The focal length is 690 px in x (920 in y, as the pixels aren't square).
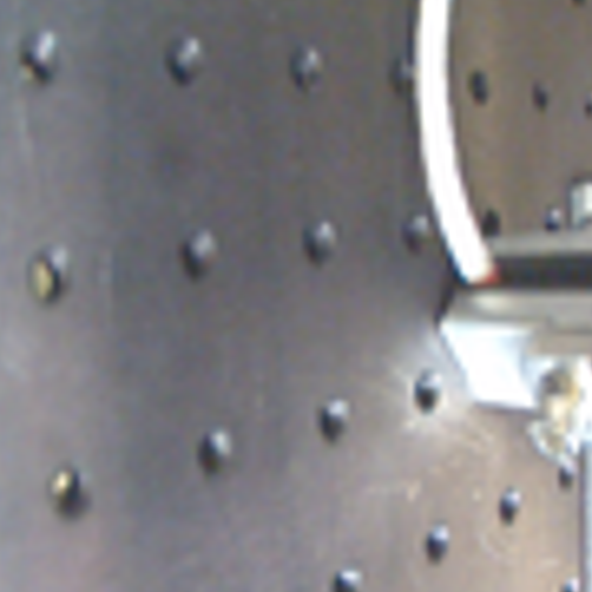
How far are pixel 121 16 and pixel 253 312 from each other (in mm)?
43

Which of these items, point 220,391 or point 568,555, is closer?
point 220,391

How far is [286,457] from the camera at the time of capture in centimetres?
12.0

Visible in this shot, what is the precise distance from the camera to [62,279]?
0.324ft

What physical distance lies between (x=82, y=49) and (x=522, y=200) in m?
0.106

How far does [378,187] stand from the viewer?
134 millimetres

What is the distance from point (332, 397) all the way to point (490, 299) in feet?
0.115

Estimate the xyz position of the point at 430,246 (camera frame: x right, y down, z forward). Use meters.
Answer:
(0.028, -0.008, 0.141)

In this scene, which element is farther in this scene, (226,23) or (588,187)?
(588,187)

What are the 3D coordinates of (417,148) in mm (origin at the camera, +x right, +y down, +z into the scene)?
(25, -23, 140)

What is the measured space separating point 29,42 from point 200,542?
6.5 cm

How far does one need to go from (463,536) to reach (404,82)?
2.92 inches

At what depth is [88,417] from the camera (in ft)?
0.329

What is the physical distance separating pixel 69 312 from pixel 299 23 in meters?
0.058

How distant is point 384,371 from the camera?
0.436 ft

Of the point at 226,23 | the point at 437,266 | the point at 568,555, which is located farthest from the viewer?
the point at 568,555

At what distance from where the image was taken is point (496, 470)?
15.1 centimetres

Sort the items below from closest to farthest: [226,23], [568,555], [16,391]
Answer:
[16,391], [226,23], [568,555]

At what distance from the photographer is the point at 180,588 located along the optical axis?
0.352ft

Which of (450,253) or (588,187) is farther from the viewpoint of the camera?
(588,187)

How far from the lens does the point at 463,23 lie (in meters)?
0.150

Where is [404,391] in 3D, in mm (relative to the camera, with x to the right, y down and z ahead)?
(22, 14, 136)

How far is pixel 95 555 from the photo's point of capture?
0.100 metres
